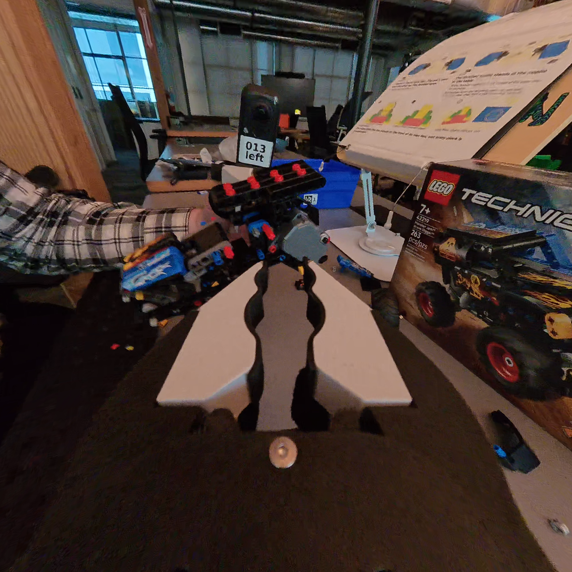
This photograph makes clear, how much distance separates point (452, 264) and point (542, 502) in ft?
0.651

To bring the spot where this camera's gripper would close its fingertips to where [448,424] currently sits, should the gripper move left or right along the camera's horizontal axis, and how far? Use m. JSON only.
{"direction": "right", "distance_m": 0.039}

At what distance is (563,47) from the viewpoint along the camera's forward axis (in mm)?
282

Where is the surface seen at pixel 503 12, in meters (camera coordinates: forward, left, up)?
(4.398, -3.978, 5.015)

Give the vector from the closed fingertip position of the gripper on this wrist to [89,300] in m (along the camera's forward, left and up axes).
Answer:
(0.162, 0.258, -0.034)

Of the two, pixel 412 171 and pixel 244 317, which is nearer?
pixel 244 317

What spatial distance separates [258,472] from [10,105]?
87.2cm

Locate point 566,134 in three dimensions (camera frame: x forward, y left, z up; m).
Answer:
(1.164, -1.361, 0.735)

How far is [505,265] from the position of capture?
21.4 centimetres

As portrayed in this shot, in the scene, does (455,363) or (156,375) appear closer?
(156,375)

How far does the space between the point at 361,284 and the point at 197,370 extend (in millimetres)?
359

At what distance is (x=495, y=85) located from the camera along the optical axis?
1.041ft

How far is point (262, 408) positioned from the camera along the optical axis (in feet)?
0.740

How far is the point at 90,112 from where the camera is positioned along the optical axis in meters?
4.254

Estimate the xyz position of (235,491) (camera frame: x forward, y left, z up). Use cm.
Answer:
(4.4, 0.9, -3.8)

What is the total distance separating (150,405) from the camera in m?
0.061

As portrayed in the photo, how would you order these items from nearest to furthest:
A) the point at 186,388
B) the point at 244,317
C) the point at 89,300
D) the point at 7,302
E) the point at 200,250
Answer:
1. the point at 186,388
2. the point at 244,317
3. the point at 200,250
4. the point at 89,300
5. the point at 7,302

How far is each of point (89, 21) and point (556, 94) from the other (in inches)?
286.51

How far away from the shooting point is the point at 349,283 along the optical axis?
0.401 meters

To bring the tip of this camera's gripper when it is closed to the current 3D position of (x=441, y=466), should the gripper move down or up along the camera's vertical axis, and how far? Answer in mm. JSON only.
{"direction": "down", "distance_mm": 53}

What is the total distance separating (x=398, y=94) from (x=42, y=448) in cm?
67.0

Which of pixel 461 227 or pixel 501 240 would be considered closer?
pixel 501 240

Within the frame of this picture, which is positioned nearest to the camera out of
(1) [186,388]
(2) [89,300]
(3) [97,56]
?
(1) [186,388]

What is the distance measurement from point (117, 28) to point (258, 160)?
7006 mm

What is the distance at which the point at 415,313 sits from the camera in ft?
1.033

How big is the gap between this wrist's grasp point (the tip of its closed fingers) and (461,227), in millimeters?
200

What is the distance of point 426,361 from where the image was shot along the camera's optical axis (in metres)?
0.074
